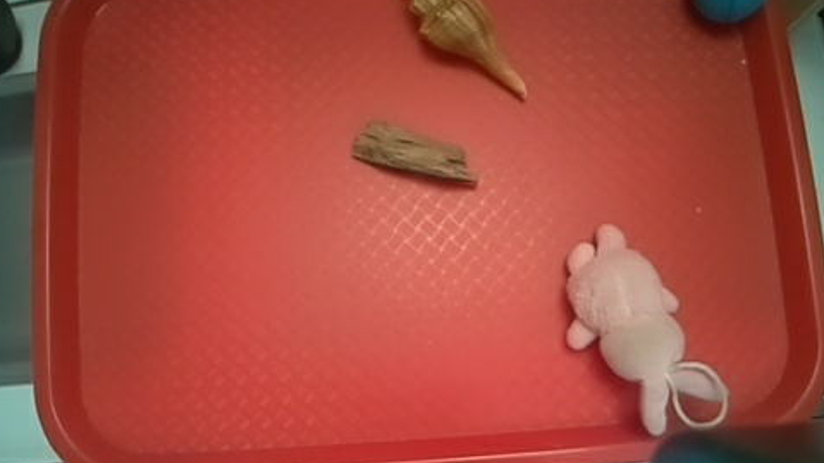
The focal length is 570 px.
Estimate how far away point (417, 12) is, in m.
0.317
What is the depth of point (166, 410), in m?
0.308
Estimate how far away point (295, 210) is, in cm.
31.8
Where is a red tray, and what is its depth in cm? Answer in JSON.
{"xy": [264, 324], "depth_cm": 31.3}
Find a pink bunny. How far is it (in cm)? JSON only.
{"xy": [625, 317], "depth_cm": 29.3}
